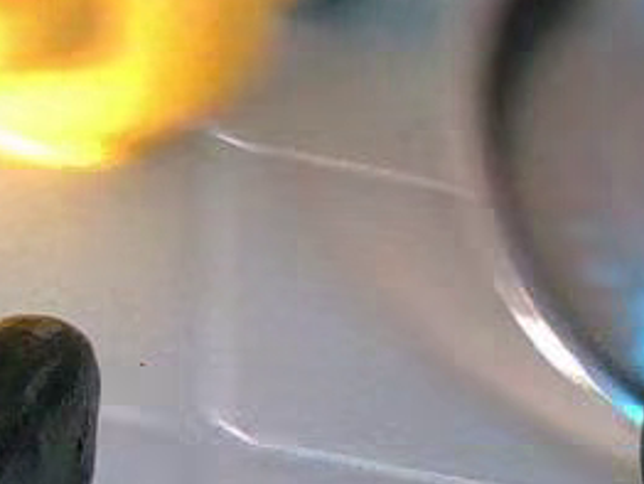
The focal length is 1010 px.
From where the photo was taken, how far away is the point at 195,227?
23.6cm

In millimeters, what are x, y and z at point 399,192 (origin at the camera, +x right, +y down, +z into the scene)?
(19, -12, 255)

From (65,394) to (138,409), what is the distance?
10.1 centimetres

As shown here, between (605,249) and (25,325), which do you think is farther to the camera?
(605,249)

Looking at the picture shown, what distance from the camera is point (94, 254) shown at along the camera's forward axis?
22.3 cm

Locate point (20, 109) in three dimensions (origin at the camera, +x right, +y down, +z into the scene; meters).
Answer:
(-0.069, -0.030, 0.231)

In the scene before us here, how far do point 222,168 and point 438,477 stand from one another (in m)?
0.106

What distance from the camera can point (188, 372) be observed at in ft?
0.649

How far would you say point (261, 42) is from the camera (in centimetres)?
23.5

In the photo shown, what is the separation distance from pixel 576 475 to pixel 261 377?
0.213ft

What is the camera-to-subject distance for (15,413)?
0.078 meters

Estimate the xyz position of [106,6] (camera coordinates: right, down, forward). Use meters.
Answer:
(-0.044, -0.048, 0.206)

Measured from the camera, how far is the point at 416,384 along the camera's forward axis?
0.205 metres

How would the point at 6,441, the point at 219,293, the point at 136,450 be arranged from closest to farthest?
1. the point at 6,441
2. the point at 136,450
3. the point at 219,293

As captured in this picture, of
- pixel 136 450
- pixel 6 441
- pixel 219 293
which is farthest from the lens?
pixel 219 293

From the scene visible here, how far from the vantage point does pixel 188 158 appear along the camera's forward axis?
0.845 feet

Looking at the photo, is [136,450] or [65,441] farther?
[136,450]

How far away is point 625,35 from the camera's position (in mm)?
253

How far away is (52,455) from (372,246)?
0.159 metres

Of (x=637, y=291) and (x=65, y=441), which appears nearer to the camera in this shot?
(x=65, y=441)

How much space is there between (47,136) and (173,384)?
80mm

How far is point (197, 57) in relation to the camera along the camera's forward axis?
8.95 inches
